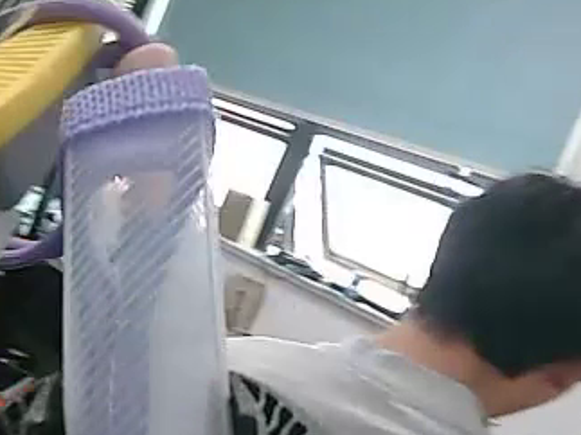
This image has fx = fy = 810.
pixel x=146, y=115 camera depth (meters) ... 0.146
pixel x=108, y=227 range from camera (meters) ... 0.138
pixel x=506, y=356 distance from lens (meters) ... 0.743
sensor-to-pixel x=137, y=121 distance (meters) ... 0.146
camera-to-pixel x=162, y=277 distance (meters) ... 0.135
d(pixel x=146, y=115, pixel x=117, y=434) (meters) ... 0.057
